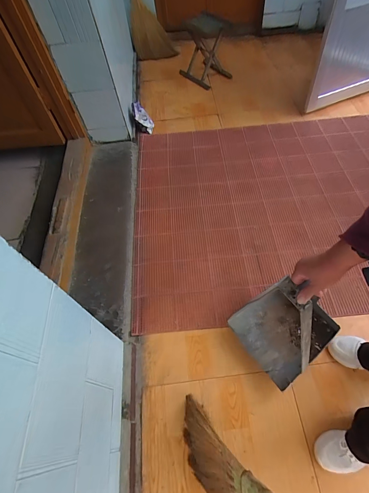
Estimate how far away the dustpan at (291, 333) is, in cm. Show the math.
Endpoints: (256, 296), (312, 361)
Real size ≈ 28.3 cm
Size in pixels = √((312 − 256)² + (361 − 296)²) = 86 px
Focal length ≈ 280 px
Distance = focal length × real size ÷ size in pixels = 280 × 28.3 ÷ 86 = 92.1 cm
